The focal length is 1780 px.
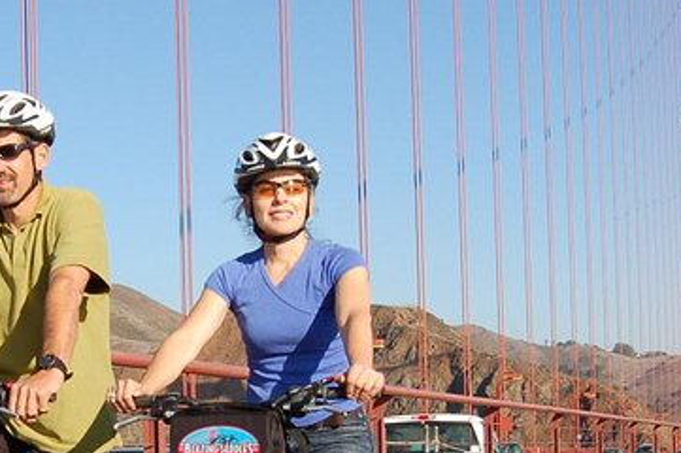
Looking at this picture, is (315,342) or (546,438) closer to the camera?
(315,342)

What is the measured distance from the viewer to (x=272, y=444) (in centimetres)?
390

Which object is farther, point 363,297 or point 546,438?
point 546,438

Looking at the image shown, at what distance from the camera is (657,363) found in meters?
68.4

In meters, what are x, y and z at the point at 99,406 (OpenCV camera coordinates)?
(-0.56, 0.42, 4.10)

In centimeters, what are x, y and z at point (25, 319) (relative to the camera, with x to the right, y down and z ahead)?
(-72, 21, 405)

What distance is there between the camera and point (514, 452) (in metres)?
19.1

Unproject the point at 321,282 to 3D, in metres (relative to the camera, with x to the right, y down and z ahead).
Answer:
(-0.05, 0.13, 4.29)

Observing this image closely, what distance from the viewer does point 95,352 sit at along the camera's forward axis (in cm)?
415

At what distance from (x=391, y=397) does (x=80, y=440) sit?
403 cm

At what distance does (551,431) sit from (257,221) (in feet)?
30.4

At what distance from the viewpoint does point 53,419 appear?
3972 millimetres

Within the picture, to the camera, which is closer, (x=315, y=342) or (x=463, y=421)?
(x=315, y=342)

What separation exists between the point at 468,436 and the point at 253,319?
11.6m

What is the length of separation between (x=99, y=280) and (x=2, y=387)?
422mm

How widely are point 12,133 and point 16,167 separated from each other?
0.08 m

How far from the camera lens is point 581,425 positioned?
51.0ft

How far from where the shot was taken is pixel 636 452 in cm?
1938

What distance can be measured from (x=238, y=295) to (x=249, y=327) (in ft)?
0.28

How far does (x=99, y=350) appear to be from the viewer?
4.16m

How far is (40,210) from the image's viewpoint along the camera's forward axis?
162 inches
